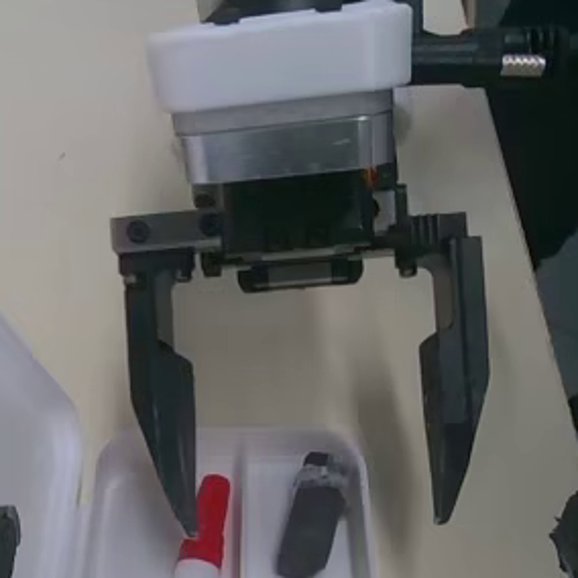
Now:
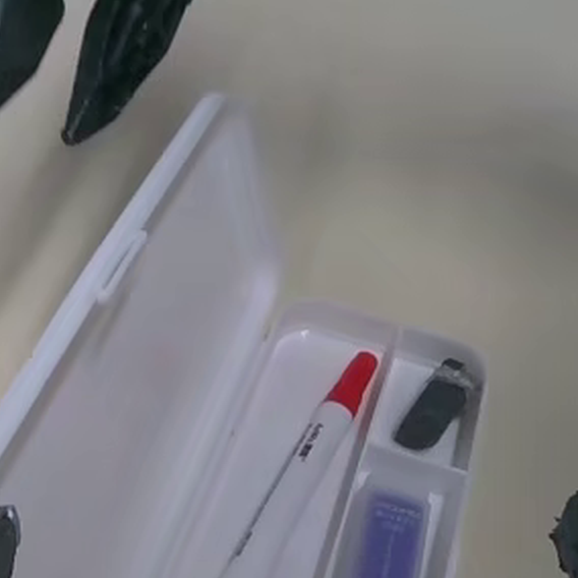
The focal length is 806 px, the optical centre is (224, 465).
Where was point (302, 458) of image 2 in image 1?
out of view
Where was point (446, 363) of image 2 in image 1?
[309, 459]
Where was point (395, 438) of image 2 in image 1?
[278, 571]
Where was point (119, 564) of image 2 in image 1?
out of view
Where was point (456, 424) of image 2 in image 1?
[344, 528]
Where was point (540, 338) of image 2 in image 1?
[406, 384]
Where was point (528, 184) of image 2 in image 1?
hidden
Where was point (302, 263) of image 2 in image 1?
[107, 385]
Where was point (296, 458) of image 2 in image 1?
out of view
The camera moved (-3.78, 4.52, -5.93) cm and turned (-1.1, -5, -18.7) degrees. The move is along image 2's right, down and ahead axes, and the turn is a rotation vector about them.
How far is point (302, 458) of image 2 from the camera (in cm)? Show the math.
In image 1: out of view, so can't triangulate
Depth by eye ~ 28.3 cm
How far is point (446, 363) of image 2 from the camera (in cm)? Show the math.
In image 1: (309, 459)
Lens distortion: small
Without the rotation = (309, 459) rotated by (1.1, 5, 18.7) degrees = (380, 483)
Parallax in y = 483 - 363 = 120 px
Pixels from centre = 483 - 465 = 18 px
Depth = (focal length * move down - pixels from centre * move ahead) / parallax = (806 * 4.52 - 18 * (-5.93)) / 120 = (3643.12 - (-106.74)) / 120 = 3749.86 / 120 = 31.2 cm
